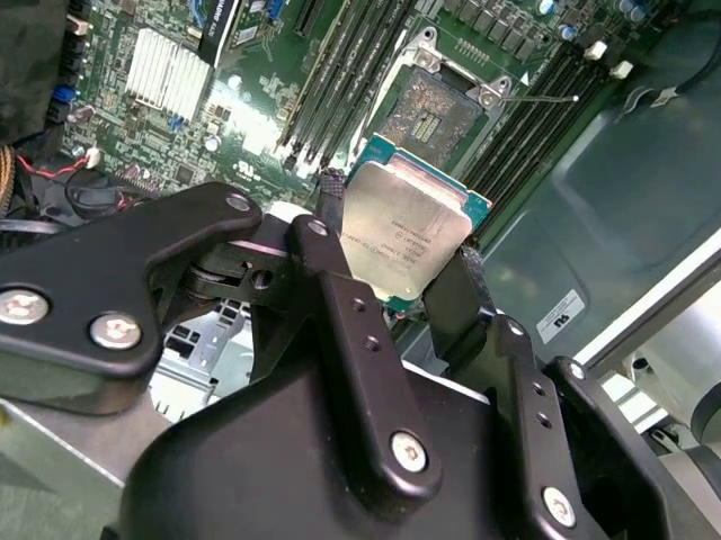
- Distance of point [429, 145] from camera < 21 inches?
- Yes.
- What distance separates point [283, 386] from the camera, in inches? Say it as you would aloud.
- Three inches.
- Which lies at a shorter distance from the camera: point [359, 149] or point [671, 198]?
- Point [671, 198].
